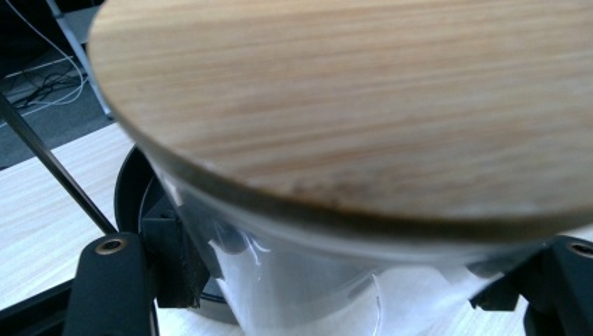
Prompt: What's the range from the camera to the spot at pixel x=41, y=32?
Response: Around 1.758 m

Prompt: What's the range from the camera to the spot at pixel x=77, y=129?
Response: Around 1.538 m

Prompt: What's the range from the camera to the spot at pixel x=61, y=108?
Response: Around 1.684 m

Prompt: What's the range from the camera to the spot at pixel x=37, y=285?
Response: Around 0.231 m

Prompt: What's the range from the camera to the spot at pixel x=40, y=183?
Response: Around 0.313 m

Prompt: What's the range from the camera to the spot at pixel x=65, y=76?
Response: Around 1.899 m

